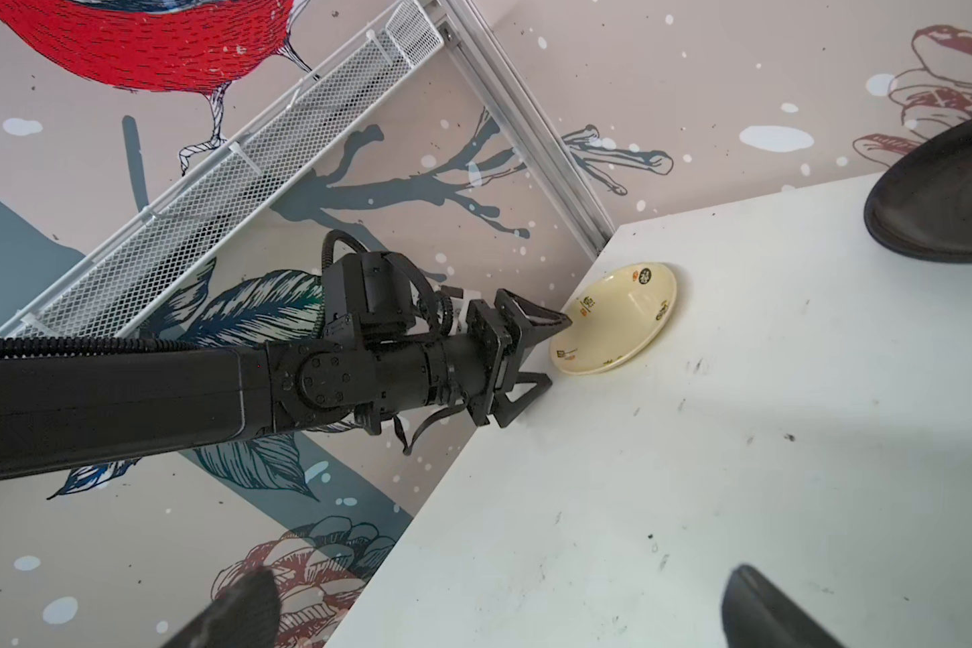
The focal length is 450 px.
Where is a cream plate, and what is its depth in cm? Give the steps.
Position in the image: (618, 312)
Endpoints: (551, 356), (677, 282)
Size in the image = √((677 - 551)² + (356 - 282)²) = 146 px
Real size ≈ 15.1 cm
Depth = focal length × real size / size in the image = 450 × 15.1 / 146 = 46.5 cm
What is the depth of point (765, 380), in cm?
32.7
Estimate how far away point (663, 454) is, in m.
0.342
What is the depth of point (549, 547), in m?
0.353
